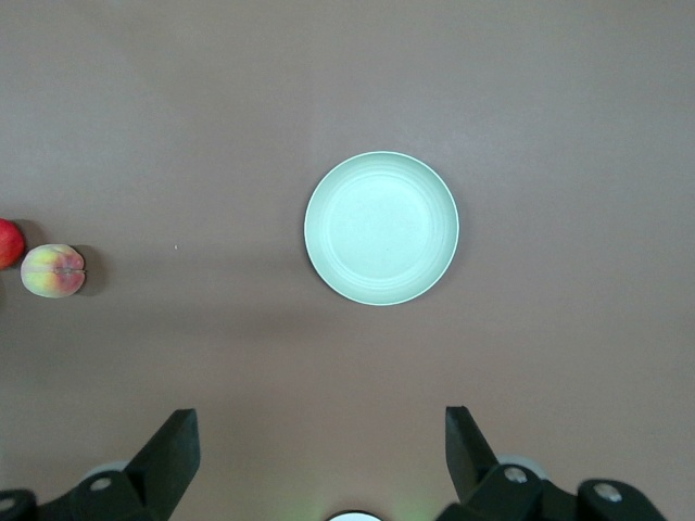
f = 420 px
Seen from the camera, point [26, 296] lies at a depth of 66 centimeters.
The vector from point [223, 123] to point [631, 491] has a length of 63 centimeters.
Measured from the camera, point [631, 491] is 9 centimeters away.
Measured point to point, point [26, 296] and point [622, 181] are 93 centimeters apart.
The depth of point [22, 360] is 68 centimeters.
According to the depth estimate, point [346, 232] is 62 centimeters from the camera.
